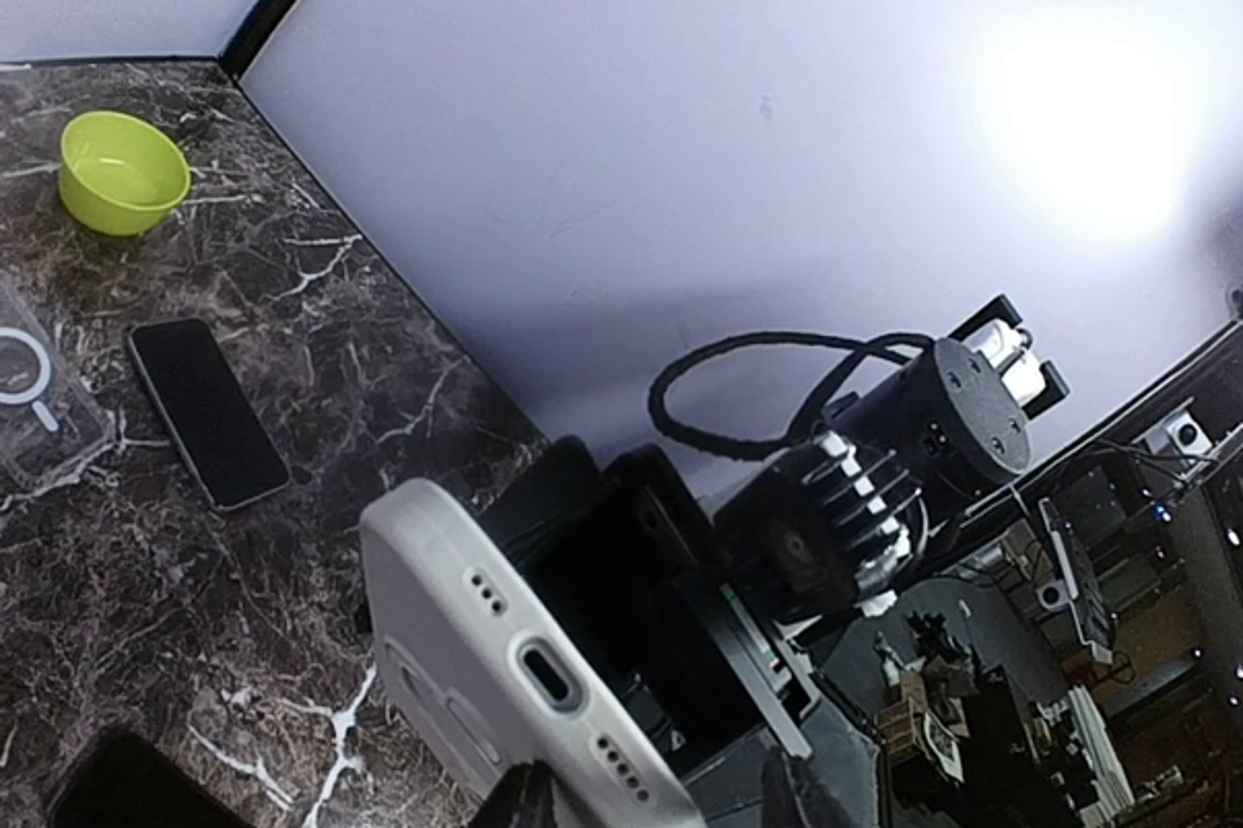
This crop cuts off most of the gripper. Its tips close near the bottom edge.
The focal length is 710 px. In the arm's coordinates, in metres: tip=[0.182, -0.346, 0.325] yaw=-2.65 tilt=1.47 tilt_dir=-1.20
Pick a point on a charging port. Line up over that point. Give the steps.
Charging port: pixel (547, 676)
Spot straight below the gripper: (659, 791)
Offset right in the picture ≈ -0.022 m
Offset up in the picture ≈ 0.010 m
Picture right, in the arm's axes = (cos(yaw), sin(yaw)) = (cos(-2.65), sin(-2.65)) = (-0.882, -0.472)
Picture up, in the arm's axes = (-sin(yaw), cos(yaw)) = (0.472, -0.882)
Move = offset right · picture right + offset up · picture up = -0.022 · (-0.882, -0.472) + 0.010 · (0.472, -0.882) = (0.024, 0.002) m
Goal = tip + move = (0.182, -0.346) + (0.024, 0.002) = (0.206, -0.344) m
Length of the move = √(0.024² + 0.002²) = 0.024 m
Lined up already (within 0.02 m)? 0.024 ≥ 0.02, so no
